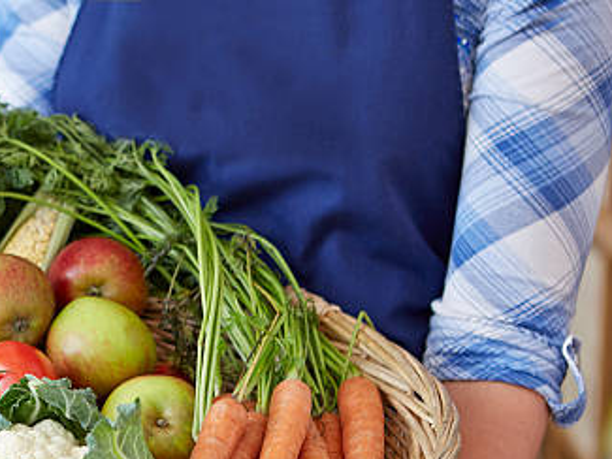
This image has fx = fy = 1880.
For a two-finger grasp, how wide is the green apple @ (100, 345)?
Roughly 0.07 metres
The shirt cuff @ (507, 360) length?
Roughly 0.11 metres
Give an estimate of the distance between the green apple @ (100, 345) and the shirt cuff @ (507, 360).
Roughly 0.27 metres
